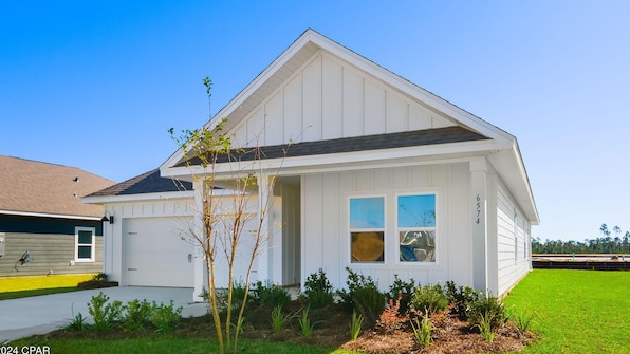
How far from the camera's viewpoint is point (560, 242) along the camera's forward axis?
163ft

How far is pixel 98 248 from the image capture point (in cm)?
2353

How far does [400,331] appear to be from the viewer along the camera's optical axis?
26.6ft

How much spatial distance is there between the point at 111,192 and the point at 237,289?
10.0m

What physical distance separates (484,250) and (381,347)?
10.1 feet

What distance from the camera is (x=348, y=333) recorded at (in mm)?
8084

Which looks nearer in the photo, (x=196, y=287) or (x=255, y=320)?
(x=255, y=320)

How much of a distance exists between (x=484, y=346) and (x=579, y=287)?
37.4ft

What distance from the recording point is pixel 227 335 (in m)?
6.98

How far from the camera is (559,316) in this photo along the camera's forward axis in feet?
33.0

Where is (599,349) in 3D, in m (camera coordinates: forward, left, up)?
(7.22, -3.91, -2.36)

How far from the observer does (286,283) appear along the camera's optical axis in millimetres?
13307

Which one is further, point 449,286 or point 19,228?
point 19,228

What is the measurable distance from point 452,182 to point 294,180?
411cm

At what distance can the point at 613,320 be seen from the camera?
31.6 ft

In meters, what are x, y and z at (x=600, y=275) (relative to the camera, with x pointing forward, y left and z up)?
(24.18, -13.13, -4.51)

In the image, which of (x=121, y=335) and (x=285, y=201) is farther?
(x=285, y=201)

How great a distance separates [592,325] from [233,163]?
7.46 m

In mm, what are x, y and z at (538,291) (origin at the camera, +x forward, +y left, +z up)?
(15387, -6522, -3329)

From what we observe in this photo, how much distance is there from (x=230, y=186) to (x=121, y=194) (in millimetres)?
6700

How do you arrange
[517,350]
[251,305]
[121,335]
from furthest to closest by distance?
[251,305] > [121,335] > [517,350]

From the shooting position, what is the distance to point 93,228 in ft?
76.8

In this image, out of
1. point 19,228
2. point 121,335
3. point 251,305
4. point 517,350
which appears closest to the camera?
point 517,350
